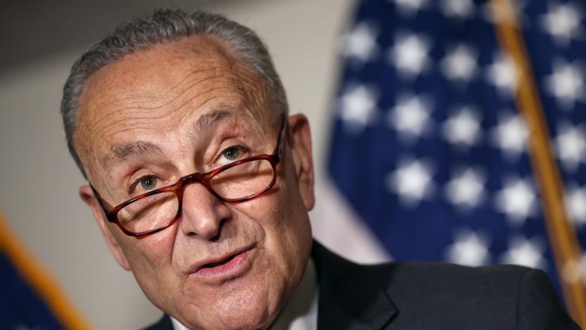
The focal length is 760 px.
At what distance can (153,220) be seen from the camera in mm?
1692

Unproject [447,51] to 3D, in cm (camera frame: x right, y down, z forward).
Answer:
(78, -57, 384)

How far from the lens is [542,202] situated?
145 inches

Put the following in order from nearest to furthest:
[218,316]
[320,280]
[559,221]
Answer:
[218,316] → [320,280] → [559,221]

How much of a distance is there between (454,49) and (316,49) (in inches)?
28.8

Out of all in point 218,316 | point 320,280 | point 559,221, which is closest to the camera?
point 218,316

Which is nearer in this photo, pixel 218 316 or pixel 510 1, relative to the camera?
pixel 218 316

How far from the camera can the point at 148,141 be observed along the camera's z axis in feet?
5.48

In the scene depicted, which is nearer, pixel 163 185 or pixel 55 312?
pixel 163 185

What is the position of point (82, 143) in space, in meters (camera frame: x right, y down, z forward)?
(-0.51, -0.05, 1.86)

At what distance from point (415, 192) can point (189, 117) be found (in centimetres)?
225

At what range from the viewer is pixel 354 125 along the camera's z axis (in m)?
3.86

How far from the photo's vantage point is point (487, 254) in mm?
3629

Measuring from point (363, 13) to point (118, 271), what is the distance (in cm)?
187

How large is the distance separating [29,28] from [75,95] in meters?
2.61

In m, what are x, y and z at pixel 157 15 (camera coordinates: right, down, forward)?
(-0.34, -0.38, 1.93)

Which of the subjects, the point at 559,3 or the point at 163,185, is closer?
the point at 163,185

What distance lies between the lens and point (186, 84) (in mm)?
1725

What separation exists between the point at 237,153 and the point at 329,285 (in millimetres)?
482

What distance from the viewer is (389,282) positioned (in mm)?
2018

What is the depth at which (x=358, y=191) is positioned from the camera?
3809 mm

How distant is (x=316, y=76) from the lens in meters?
4.05

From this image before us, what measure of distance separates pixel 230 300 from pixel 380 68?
2489 millimetres
